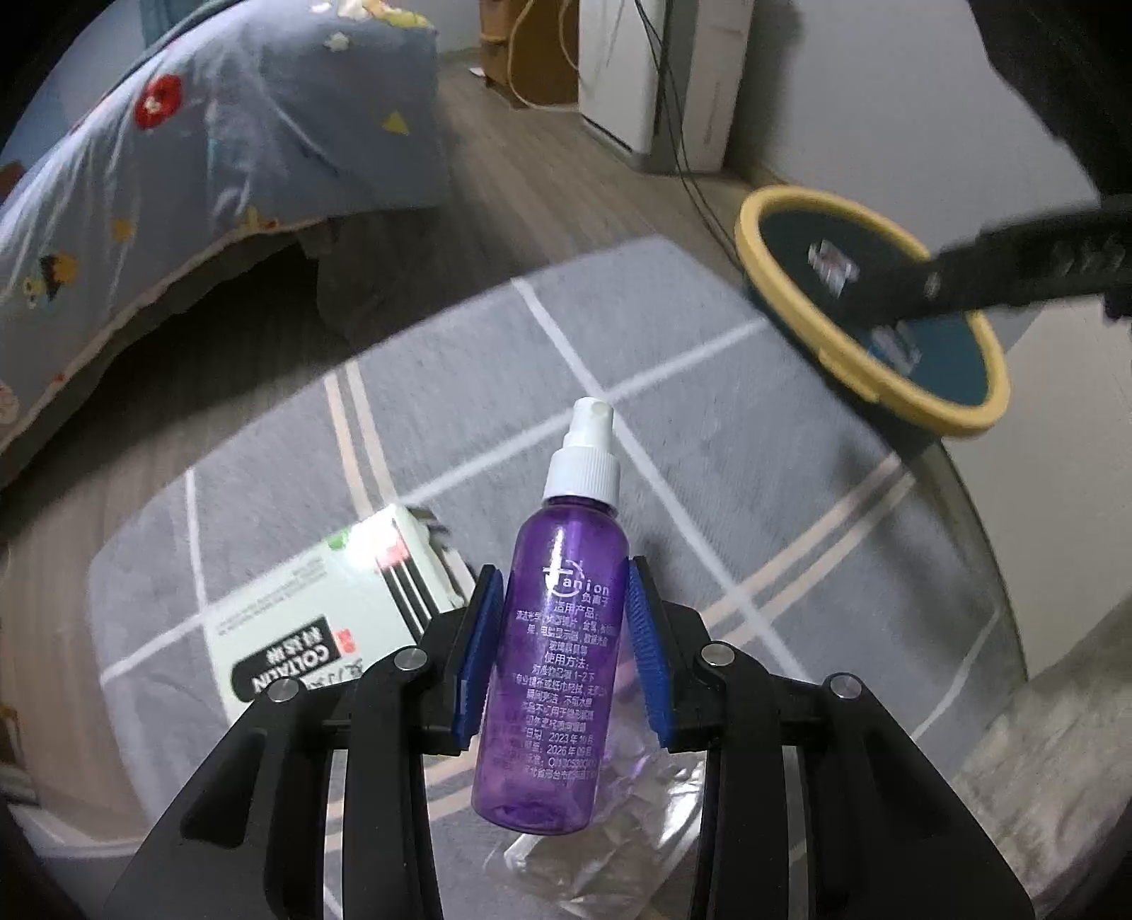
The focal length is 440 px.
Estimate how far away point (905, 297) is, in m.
0.093
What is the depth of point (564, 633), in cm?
9.6
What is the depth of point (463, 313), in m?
0.250
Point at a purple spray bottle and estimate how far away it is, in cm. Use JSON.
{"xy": [556, 666], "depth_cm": 9.3}
